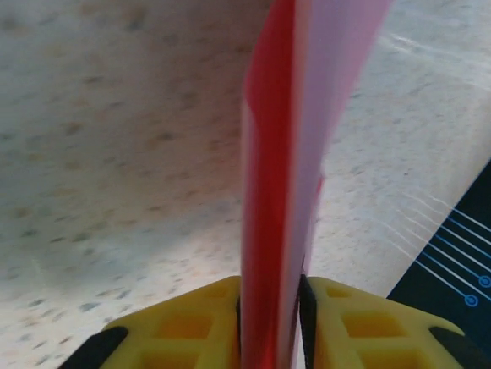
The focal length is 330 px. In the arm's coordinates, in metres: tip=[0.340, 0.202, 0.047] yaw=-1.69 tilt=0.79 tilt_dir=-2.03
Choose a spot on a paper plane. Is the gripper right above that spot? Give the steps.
Paper plane: at (288, 133)
Spot straight below the gripper: (207, 226)
Gap right in the picture ≈ 0.028 m
Gap up in the picture ≈ 0.030 m
Picture right, in the arm's axes = (cos(yaw), sin(yaw)) = (cos(-1.69), sin(-1.69)) = (-0.119, -0.993)
Picture up, in the arm's axes = (-sin(yaw), cos(yaw)) = (0.993, -0.119)
Move = gap right · picture right + gap up · picture up = 0.028 · (-0.119, -0.993) + 0.030 · (0.993, -0.119) = (0.026, -0.031) m
Goal = tip + move = (0.340, 0.202) + (0.026, -0.031) = (0.366, 0.171) m
Distance to move = √(0.026² + (-0.031)²) = 0.040 m
Lined up (within 0.02 m)? 0.040 ≥ 0.02, so no
